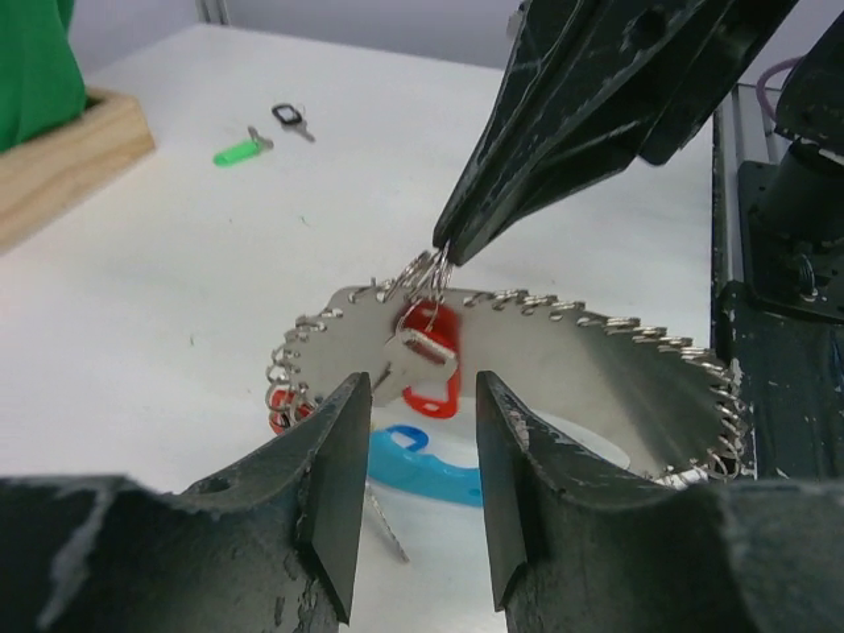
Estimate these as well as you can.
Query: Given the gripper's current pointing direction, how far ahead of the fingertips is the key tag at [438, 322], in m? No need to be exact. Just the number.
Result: 0.03
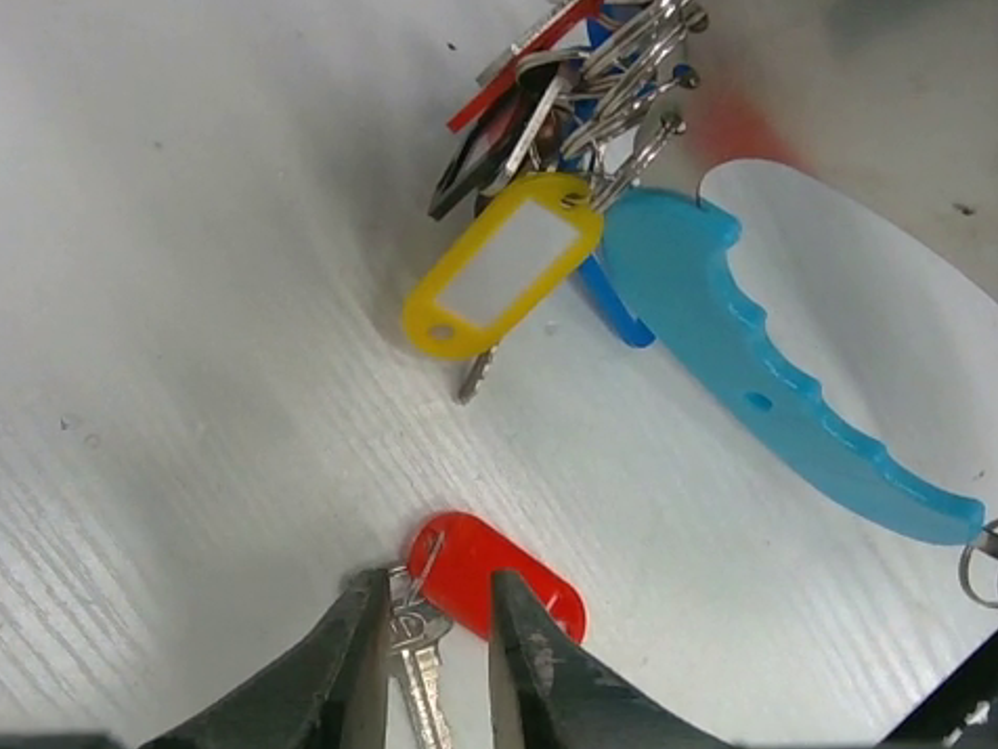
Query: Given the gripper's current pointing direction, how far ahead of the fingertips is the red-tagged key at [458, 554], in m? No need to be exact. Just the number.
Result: 0.02
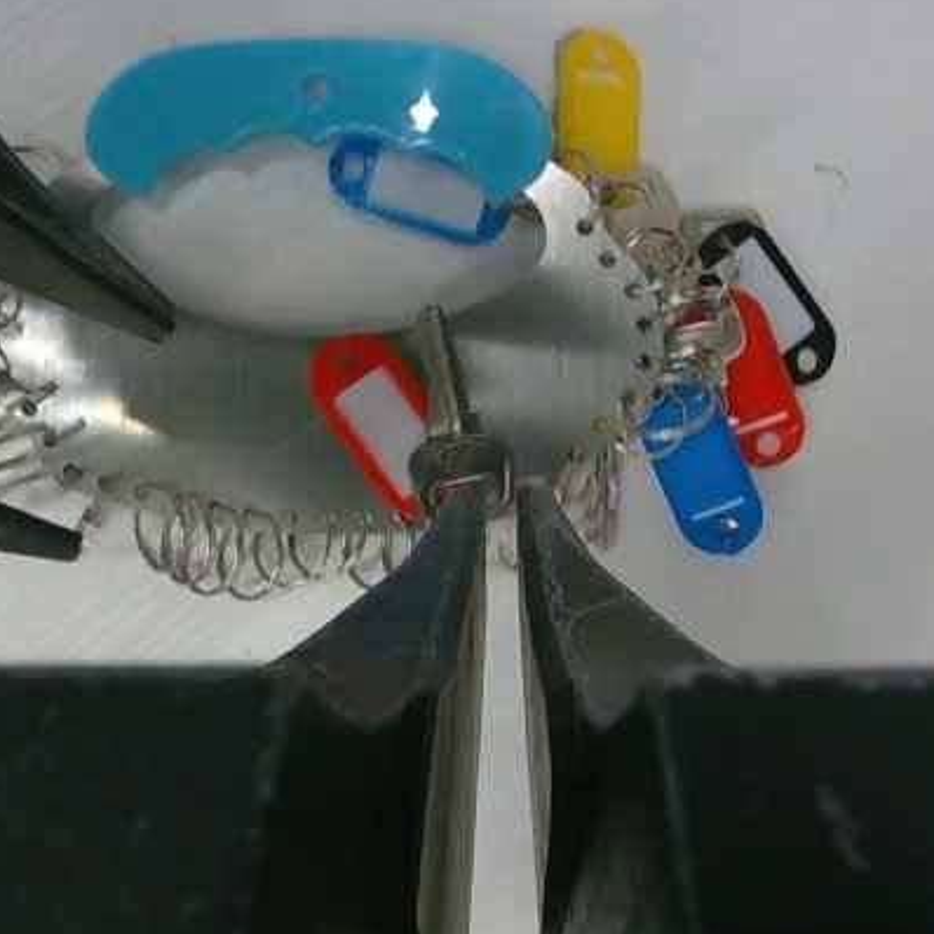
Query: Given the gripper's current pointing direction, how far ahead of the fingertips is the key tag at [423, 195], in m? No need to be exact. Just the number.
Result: 0.11
